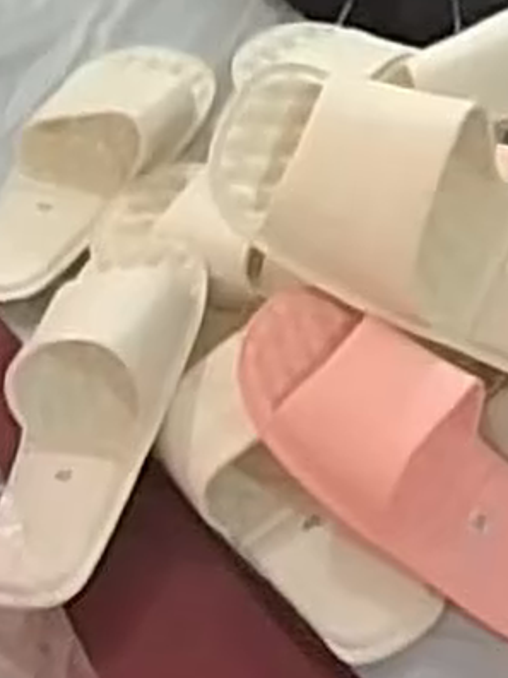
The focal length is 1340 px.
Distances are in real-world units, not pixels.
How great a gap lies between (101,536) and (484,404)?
0.692 feet

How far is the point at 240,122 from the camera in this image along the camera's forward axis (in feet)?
2.401

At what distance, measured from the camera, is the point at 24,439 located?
29.14 inches

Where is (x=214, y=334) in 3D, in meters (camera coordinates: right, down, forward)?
(-0.022, -0.002, 0.766)

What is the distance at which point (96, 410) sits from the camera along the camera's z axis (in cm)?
72.6

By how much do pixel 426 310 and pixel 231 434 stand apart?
0.404 feet

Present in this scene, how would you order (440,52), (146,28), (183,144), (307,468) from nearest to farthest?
(307,468)
(440,52)
(183,144)
(146,28)

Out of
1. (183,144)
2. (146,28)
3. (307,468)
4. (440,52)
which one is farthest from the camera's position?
(146,28)

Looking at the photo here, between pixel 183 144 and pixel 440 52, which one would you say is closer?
pixel 440 52

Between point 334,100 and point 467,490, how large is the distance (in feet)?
0.688

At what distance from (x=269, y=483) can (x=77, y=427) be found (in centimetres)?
10.8

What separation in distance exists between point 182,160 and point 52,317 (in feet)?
0.543

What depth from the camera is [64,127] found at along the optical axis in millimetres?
901

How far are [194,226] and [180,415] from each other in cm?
11.8

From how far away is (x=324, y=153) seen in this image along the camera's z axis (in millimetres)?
686

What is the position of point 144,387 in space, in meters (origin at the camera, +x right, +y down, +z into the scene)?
(-0.058, 0.026, 0.722)

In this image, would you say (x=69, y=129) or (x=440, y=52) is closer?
(x=440, y=52)

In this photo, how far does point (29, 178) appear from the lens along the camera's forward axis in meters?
0.877

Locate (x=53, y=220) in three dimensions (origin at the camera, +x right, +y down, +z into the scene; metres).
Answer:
(-0.124, -0.073, 0.857)

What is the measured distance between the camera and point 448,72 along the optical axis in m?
0.756

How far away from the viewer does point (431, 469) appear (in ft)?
2.248

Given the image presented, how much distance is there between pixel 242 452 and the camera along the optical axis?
717mm

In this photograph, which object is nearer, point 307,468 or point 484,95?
point 307,468
